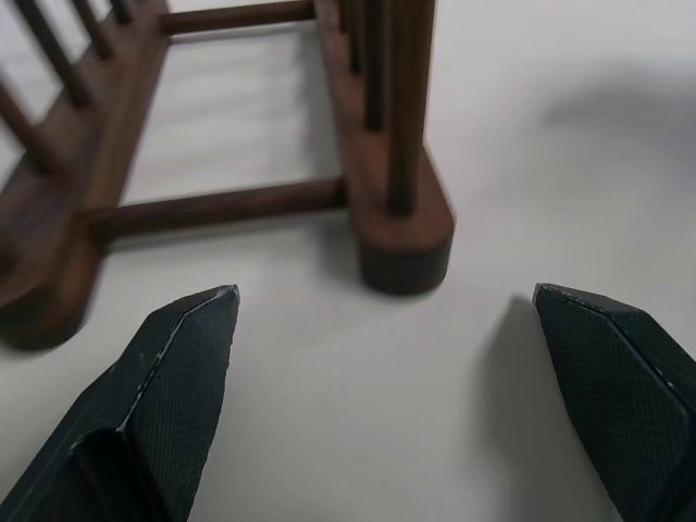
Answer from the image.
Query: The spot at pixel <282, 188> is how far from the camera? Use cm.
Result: The camera is 12.2 cm from the spot at pixel <282, 188>.
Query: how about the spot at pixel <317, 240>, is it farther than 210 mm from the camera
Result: no
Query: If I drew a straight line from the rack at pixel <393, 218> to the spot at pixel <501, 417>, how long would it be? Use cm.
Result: Best guess: 5.1 cm.
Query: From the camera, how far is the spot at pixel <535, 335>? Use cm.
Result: Somewhere near 10.3 cm.
